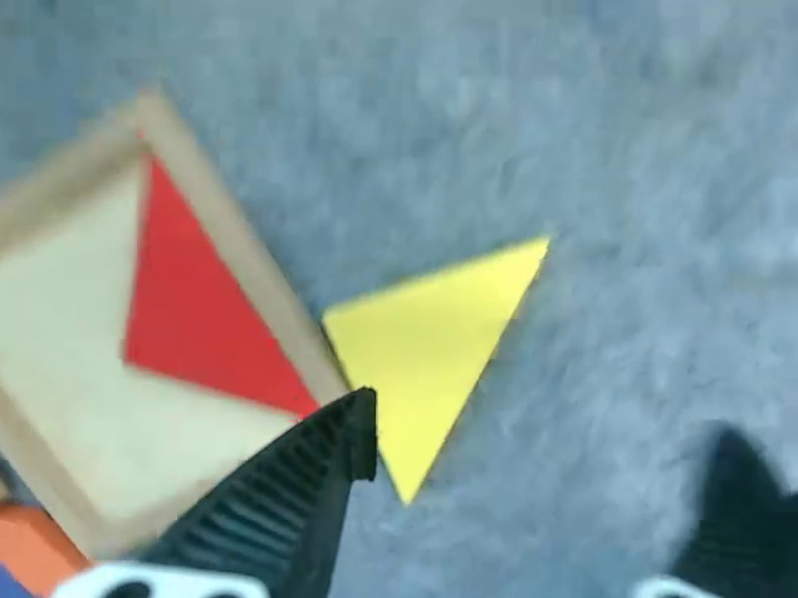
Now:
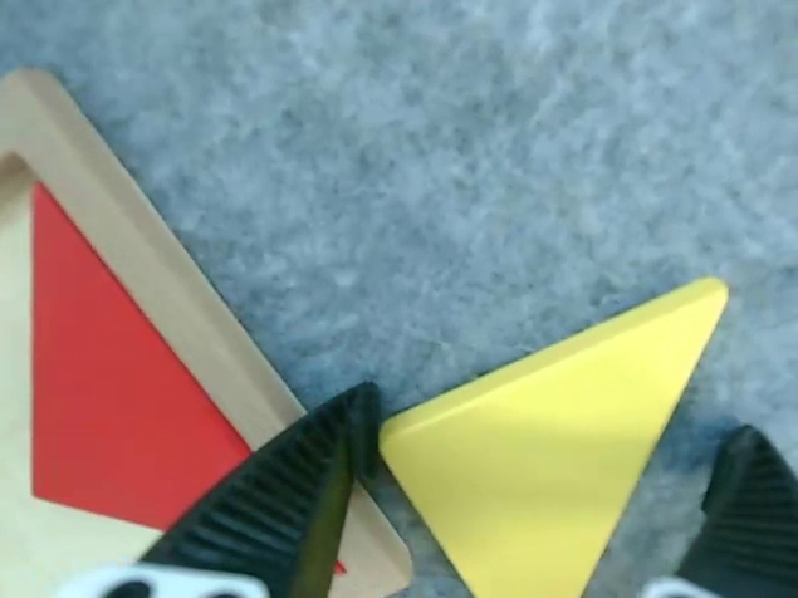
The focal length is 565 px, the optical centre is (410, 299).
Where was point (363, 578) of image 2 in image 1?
hidden
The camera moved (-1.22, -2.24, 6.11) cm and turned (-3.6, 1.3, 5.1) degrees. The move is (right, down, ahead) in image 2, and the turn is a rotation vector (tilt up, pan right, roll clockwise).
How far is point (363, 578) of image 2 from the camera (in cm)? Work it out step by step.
Match in image 1: hidden, so can't triangulate
Depth ≈ 12.0 cm
